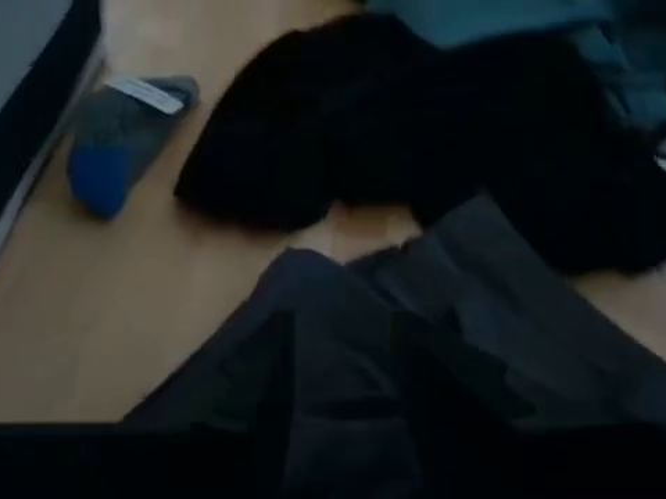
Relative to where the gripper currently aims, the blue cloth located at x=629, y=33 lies 0.272m to the right and 0.104m up.
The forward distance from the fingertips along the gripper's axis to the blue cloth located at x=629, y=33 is 0.336m.
